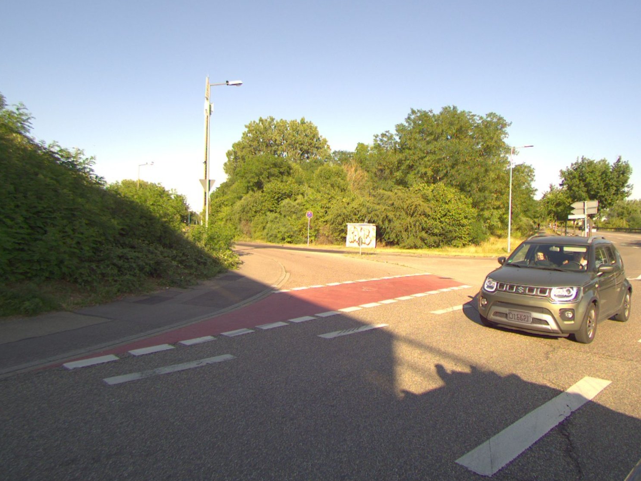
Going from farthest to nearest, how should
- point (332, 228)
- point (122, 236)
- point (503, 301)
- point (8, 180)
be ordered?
1. point (332, 228)
2. point (122, 236)
3. point (8, 180)
4. point (503, 301)

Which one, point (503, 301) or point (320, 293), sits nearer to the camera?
point (503, 301)

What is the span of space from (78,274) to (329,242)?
108 ft

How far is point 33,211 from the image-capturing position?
29.4 feet

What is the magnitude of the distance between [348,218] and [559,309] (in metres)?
32.9

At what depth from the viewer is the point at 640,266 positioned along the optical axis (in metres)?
20.3

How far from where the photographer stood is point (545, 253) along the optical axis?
26.1ft

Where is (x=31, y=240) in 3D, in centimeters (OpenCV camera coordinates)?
(-581, 0, 859)

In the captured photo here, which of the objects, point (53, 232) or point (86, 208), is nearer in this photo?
point (53, 232)

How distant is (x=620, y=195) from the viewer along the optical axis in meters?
38.0

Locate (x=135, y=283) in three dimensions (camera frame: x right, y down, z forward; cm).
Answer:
(-407, 91, 938)

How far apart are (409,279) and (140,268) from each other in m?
7.92

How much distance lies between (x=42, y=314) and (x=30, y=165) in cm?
505

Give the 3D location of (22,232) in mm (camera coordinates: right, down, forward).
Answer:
(-5587, -136, 8018)

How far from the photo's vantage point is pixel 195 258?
13.3 m

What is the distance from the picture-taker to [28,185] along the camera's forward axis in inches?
362

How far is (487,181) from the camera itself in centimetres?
4040

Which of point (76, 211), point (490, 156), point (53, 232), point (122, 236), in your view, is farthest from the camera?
point (490, 156)

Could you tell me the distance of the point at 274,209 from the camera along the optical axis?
1803 inches

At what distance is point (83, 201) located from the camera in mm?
9598

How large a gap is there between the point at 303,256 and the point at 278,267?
647 cm

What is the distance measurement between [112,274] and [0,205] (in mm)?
2389

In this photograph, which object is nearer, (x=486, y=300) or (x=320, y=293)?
(x=486, y=300)
